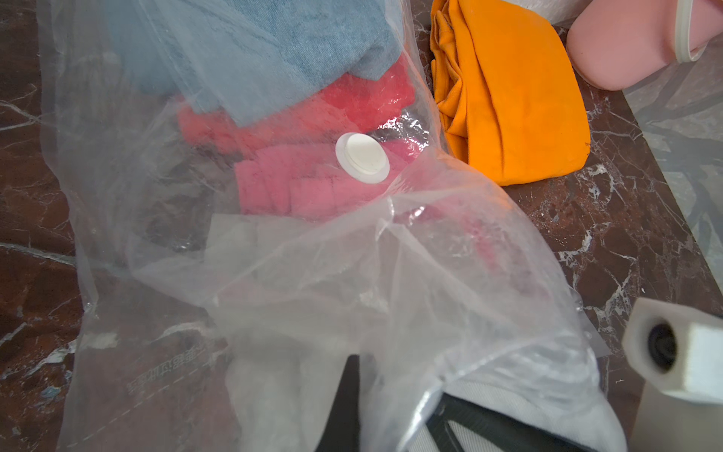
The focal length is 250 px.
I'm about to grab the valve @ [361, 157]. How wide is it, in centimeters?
5.5 centimetres
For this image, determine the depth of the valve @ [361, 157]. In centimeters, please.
22.9 centimetres
